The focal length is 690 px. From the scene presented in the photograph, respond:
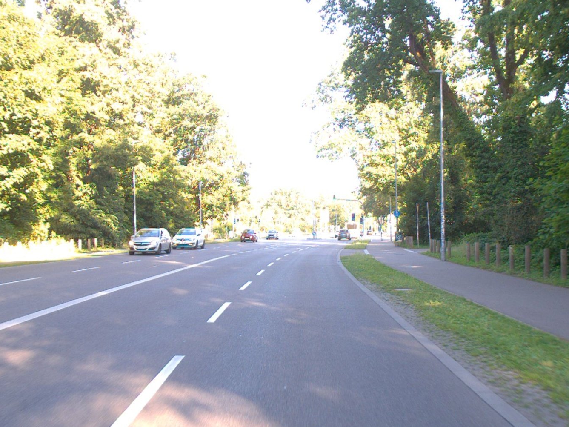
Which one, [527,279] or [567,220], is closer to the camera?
[567,220]

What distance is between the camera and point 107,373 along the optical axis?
717 cm

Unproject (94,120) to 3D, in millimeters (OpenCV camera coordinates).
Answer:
(-14013, -6526, 51278)

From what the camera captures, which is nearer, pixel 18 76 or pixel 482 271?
pixel 482 271

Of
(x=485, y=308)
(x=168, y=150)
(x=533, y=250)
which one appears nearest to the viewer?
(x=485, y=308)

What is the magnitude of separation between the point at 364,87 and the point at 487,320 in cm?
2444

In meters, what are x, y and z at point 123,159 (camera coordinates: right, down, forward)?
(-11.66, -3.75, 50.28)

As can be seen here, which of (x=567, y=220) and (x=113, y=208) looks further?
(x=113, y=208)

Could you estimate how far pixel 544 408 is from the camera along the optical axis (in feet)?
19.1

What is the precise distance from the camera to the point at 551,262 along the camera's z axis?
1986 cm

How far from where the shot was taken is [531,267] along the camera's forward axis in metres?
23.0

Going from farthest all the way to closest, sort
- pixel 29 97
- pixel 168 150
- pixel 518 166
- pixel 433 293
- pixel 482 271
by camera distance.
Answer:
pixel 168 150
pixel 29 97
pixel 518 166
pixel 482 271
pixel 433 293

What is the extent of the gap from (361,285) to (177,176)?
61542mm

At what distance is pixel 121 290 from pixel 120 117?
145 feet

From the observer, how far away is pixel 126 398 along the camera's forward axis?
6.10m

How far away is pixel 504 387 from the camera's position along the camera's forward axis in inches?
261

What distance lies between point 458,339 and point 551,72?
1652 centimetres

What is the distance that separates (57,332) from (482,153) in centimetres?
2794

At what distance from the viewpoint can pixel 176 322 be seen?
11.1 meters

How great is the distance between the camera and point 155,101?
219 ft

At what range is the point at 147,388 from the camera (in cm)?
650

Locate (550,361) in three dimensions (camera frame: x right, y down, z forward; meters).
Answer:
(2.98, 1.59, 7.61)

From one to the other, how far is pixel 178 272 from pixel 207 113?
176 ft
